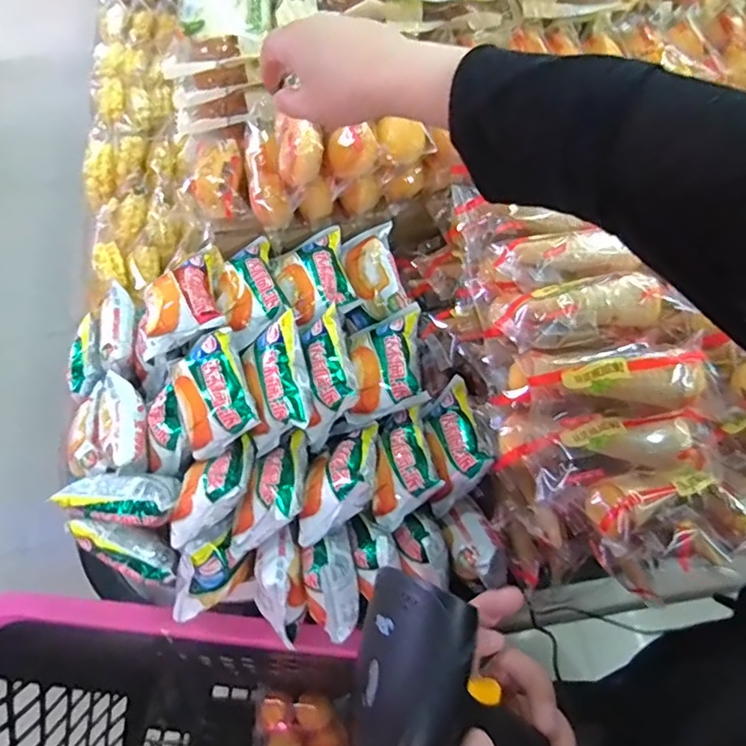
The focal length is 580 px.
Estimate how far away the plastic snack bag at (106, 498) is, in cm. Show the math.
Edges: (52, 495), (174, 508)
Physical span ~ 9.9 cm
Span in the image = sqrt((174 - 52)**2 + (508 - 495)**2) = 123 px
Distance from the camera = focal length * physical span / span in the image = 580 * 9.9 / 123 = 46.7 cm
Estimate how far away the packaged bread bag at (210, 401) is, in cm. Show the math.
Edges: (195, 343), (228, 445)
Physical span ~ 8.8 cm
Span in the image = sqrt((228 - 195)**2 + (445 - 343)**2) = 107 px
Distance from the camera = focal length * physical span / span in the image = 580 * 8.8 / 107 = 47.7 cm
